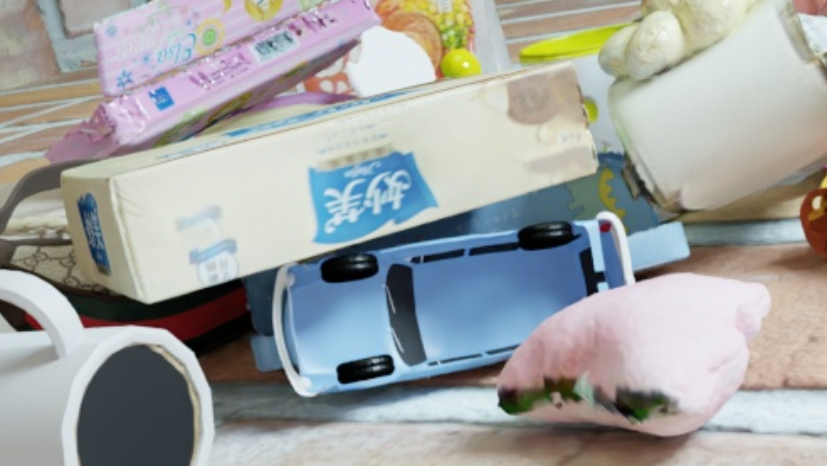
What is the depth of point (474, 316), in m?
0.633
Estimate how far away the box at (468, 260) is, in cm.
74.7
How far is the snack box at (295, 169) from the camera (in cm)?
70.0
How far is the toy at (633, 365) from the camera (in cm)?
56.4
